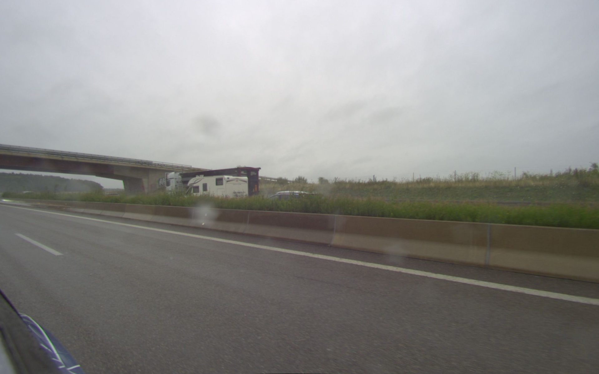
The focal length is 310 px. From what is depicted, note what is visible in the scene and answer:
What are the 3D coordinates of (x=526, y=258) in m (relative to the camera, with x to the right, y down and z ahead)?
(4.09, 1.24, 5.50)

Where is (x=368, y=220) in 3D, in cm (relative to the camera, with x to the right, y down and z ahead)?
(188, 86, 792)

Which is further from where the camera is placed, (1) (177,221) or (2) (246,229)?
(1) (177,221)

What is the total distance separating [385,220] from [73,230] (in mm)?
13420

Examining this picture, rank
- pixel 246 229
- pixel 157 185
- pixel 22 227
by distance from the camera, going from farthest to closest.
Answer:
pixel 157 185 → pixel 22 227 → pixel 246 229

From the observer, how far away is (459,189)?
26976mm

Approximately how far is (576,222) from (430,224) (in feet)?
8.33

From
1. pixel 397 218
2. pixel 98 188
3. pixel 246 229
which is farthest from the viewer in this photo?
pixel 98 188

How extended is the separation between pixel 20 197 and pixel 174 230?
40239mm

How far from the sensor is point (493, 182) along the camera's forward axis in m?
27.4

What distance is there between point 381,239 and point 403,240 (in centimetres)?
51

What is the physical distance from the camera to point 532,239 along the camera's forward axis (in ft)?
18.1

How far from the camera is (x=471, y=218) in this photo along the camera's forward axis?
645cm

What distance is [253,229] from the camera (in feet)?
33.7

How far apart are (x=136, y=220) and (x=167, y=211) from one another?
3099 millimetres

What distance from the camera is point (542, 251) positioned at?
17.7 feet

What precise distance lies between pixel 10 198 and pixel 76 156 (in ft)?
44.7

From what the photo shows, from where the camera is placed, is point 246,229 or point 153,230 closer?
point 246,229

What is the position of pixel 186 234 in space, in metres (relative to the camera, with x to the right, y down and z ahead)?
(-4.15, 1.81, 11.95)

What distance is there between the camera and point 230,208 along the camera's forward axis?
11.8 m

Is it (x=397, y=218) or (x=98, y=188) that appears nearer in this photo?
(x=397, y=218)

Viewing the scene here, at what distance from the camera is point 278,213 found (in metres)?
10.3

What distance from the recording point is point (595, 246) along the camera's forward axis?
16.3 feet
